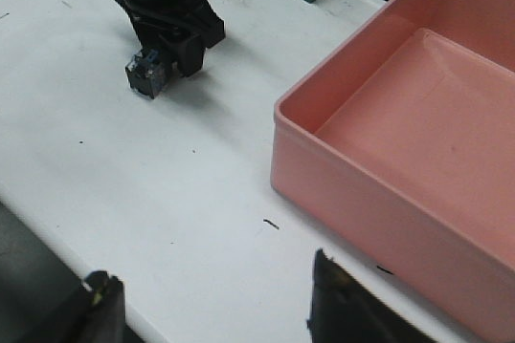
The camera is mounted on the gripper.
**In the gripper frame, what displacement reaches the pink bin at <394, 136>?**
0.18 metres to the right, then 0.06 metres down, then 0.34 metres forward

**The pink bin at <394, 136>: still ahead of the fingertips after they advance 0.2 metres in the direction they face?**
yes

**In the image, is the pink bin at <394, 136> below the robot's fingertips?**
no

